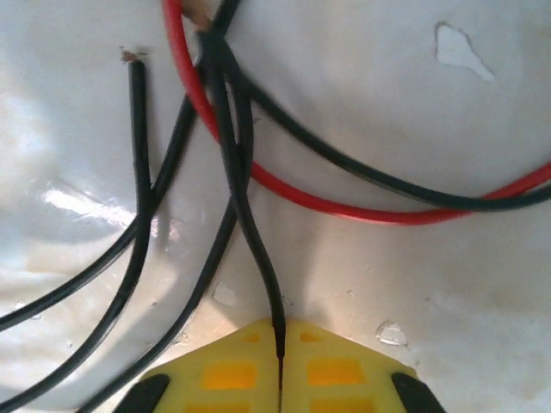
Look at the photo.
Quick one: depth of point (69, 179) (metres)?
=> 0.08 metres
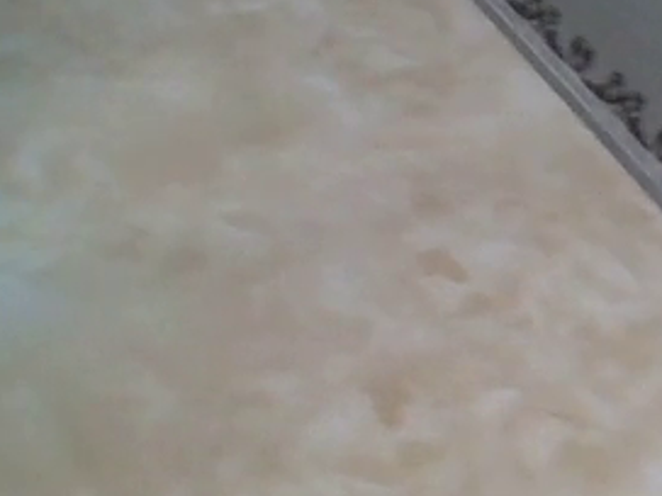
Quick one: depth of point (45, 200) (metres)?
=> 0.25 metres
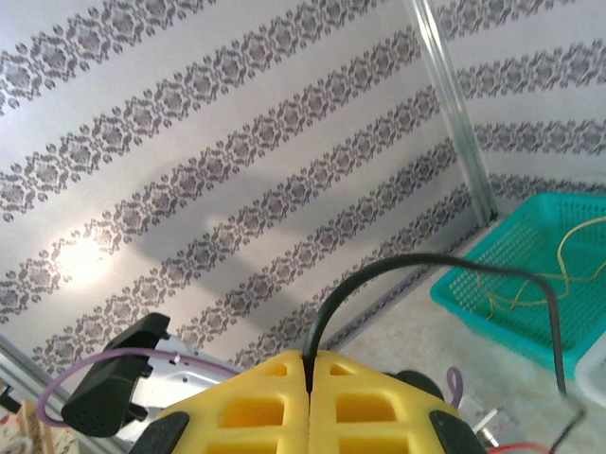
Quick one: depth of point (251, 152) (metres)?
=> 0.73 metres
